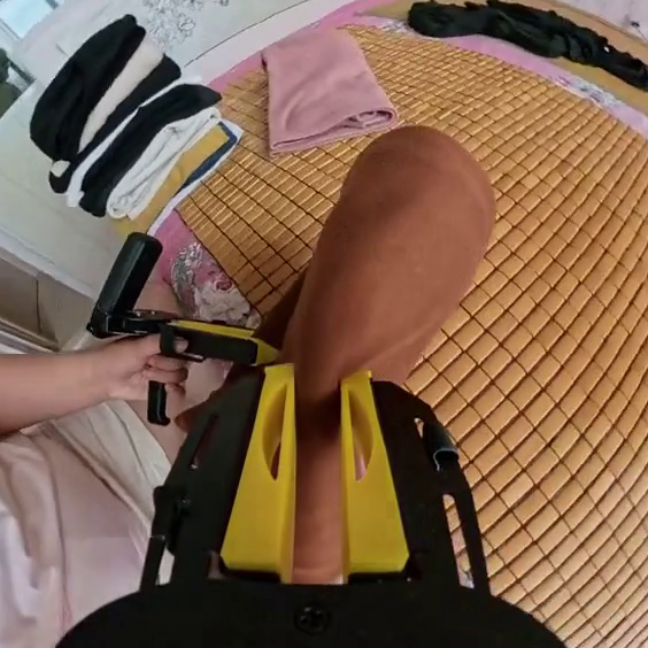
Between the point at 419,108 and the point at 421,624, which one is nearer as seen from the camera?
the point at 421,624

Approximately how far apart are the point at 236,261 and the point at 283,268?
0.09 meters

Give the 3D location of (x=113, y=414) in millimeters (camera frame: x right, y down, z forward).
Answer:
(-273, 110, 350)

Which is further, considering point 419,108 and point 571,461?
point 419,108

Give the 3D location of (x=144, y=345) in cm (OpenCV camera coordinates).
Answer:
(-17.0, 1.7, 27.5)

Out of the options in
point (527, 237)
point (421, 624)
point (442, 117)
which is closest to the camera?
point (421, 624)

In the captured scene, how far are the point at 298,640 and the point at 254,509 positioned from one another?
0.03m

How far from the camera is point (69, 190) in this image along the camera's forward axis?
0.46m

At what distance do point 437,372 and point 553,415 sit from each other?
0.14m

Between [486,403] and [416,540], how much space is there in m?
0.30

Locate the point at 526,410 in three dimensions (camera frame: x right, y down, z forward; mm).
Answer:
(217, 86, 295)

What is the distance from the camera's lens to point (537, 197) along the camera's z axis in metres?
0.39

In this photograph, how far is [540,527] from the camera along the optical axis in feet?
0.79

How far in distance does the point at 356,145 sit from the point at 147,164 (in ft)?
1.22

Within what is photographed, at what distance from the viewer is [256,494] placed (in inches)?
2.65

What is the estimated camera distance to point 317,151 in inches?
21.07

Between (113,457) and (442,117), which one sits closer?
(113,457)

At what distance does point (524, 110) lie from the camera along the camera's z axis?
0.46m

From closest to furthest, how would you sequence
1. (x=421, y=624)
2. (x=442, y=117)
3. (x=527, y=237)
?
(x=421, y=624) → (x=527, y=237) → (x=442, y=117)

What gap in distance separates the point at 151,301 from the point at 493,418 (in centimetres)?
51.9

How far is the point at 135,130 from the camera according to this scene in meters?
0.45

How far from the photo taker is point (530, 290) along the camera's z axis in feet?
1.14

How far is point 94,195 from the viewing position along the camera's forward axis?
1.587 feet
